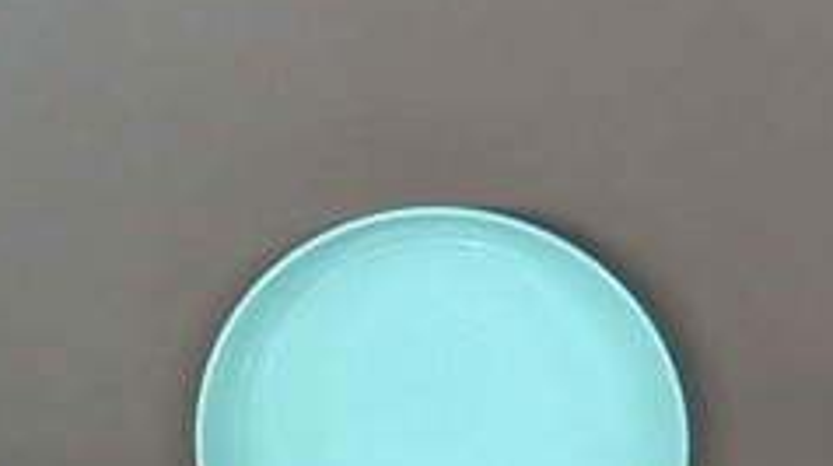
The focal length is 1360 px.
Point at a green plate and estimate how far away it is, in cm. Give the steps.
Location: (439, 443)
Endpoints: (194, 443), (691, 443)
Span in pixels = 691 - 194 = 497 px
True span: about 20.1 cm
Depth = focal length * true span / span in pixels = 1360 * 20.1 / 497 = 55.0 cm
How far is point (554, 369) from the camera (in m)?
0.558
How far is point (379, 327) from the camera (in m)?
0.557
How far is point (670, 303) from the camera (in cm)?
55.8
